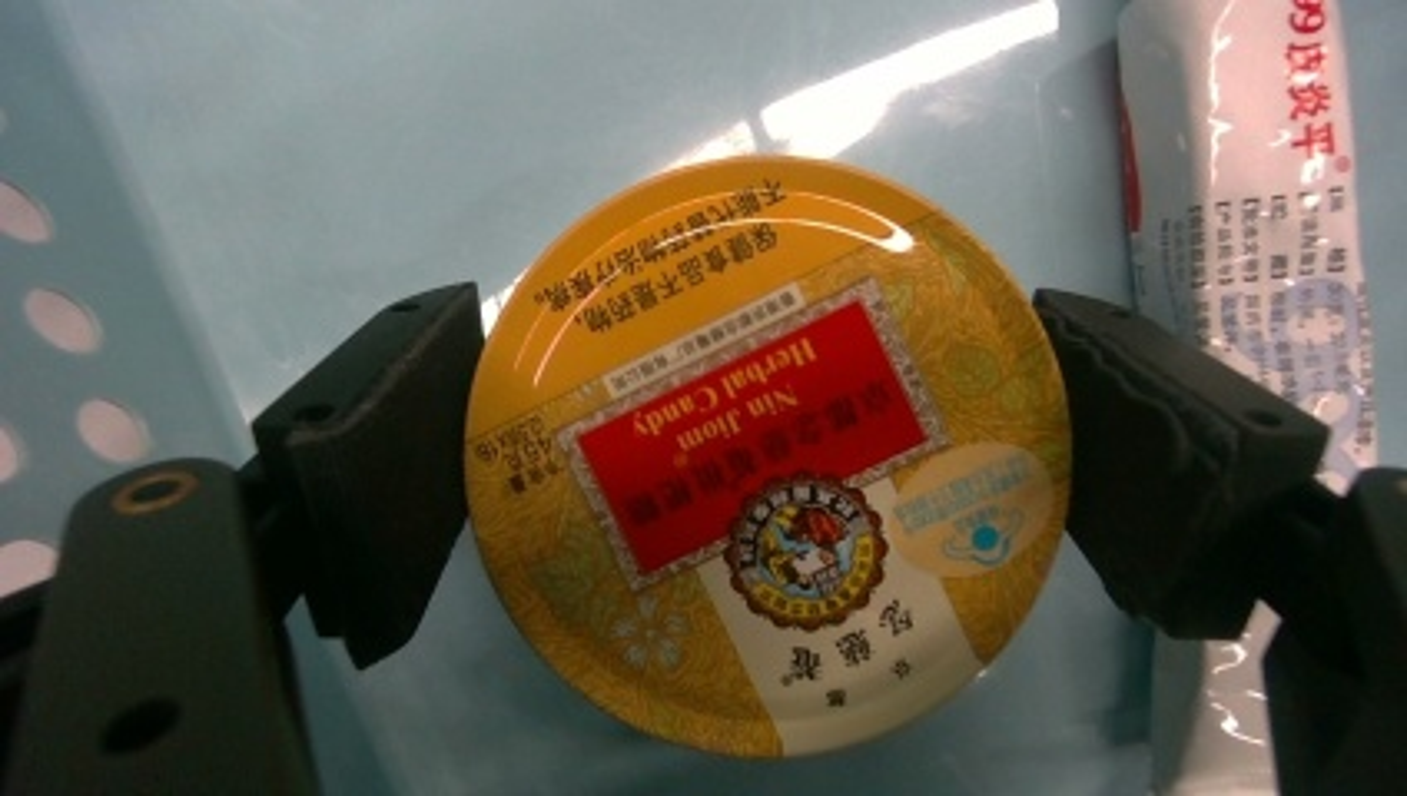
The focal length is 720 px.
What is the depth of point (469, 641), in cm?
11.0
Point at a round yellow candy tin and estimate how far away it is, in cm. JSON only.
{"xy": [768, 439], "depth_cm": 7.6}
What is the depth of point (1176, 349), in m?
0.077
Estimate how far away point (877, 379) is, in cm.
7.5
